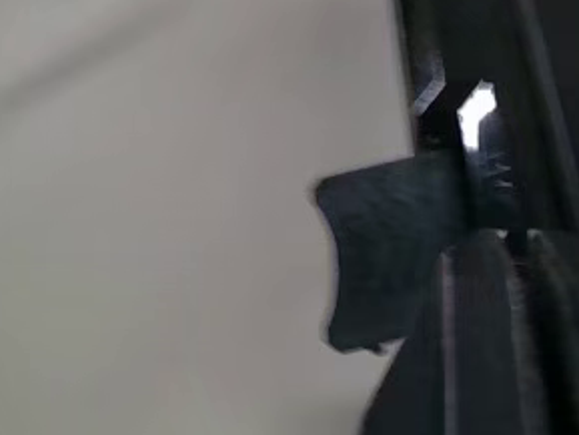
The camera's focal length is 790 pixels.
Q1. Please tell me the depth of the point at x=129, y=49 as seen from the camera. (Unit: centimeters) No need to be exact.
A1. 20 cm.

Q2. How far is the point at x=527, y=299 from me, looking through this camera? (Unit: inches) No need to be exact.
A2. I'd say 3 in.

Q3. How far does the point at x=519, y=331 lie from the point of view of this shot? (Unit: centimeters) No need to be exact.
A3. 7 cm.

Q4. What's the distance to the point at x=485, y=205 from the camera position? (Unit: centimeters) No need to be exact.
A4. The point at x=485, y=205 sits about 11 cm away.

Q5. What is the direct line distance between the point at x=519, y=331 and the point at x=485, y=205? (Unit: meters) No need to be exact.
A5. That's roughly 0.04 m.

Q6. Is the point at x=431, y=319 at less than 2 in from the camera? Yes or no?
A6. no

